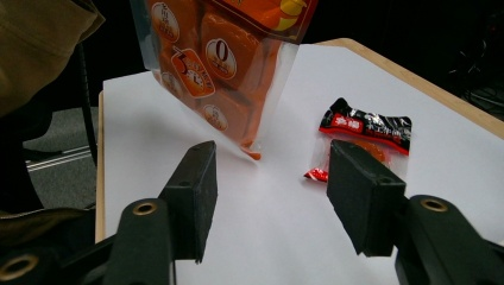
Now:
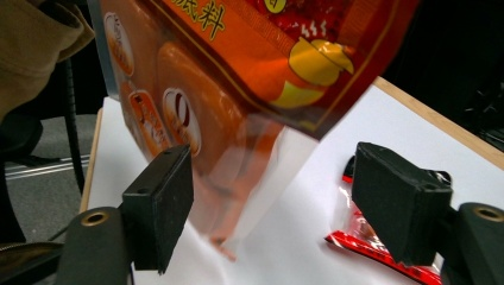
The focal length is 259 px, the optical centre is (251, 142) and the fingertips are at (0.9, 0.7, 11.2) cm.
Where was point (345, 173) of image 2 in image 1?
[321, 125]
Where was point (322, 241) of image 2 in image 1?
[303, 178]
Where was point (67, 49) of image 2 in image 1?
[85, 32]
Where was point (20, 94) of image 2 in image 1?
[50, 73]
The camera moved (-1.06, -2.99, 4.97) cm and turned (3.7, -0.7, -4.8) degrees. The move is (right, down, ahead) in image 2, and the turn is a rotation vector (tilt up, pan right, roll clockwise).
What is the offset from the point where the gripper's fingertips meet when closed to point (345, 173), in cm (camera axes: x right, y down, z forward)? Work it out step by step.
In image 1: (321, 125)
Lens distortion: small
Corrected for the turn = (321, 125) rotated by (-3.7, 0.7, 4.8) degrees = (325, 148)
Disparity in y = 148 - 173 = -25 px
Pixels from centre = 148 - 142 = 6 px
Depth = (focal length * move down - pixels from centre * move ahead) / disparity = (259 * (-2.99) - 6 * 4.97) / (-25) = (-774.41 - 29.82) / (-25) = -804.23 / (-25) = 32.2 cm
Right of the camera = (x - centre x) * depth / focal length = (345 - 251) * 32.2 / 259 = 11.7 cm
Down from the camera = (y - centre y) * depth / focal length = (173 - 142) * 32.2 / 259 = 3.9 cm
From the fingertips = (right, down, depth) - fingertips = (11.7, 3.9, 32.2) - (0.9, 0.7, 11.2) = (10.8, 3.2, 21.0) cm
Would the fingertips close on that exact spot? no
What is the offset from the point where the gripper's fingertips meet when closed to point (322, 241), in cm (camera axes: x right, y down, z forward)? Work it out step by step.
In image 1: (303, 178)
Lens distortion: small
Corrected for the turn = (303, 178) rotated by (-3.7, 0.7, 4.8) degrees = (303, 200)
Disparity in y = 200 - 241 = -41 px
Pixels from centre = 200 - 142 = 58 px
Depth = (focal length * move down - pixels from centre * move ahead) / disparity = (259 * (-2.99) - 58 * 4.97) / (-41) = (-774.41 - 288.26) / (-41) = -1062.67 / (-41) = 25.9 cm
Right of the camera = (x - centre x) * depth / focal length = (322 - 251) * 25.9 / 259 = 7.1 cm
Down from the camera = (y - centre y) * depth / focal length = (241 - 142) * 25.9 / 259 = 9.9 cm
From the fingertips = (right, down, depth) - fingertips = (7.1, 9.9, 25.9) - (0.9, 0.7, 11.2) = (6.2, 9.2, 14.7) cm
Would the fingertips close on that exact spot? no
